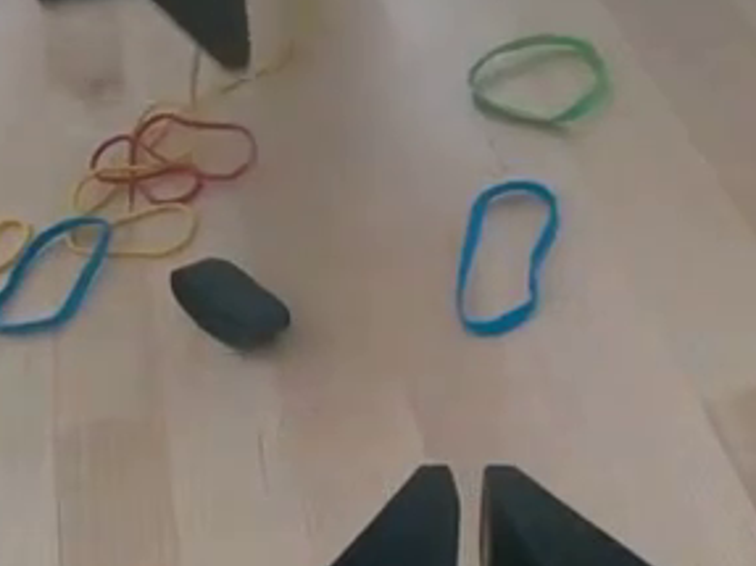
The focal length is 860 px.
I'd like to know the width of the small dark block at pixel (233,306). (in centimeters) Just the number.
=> 2.8
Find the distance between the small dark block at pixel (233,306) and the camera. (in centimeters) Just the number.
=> 33.3
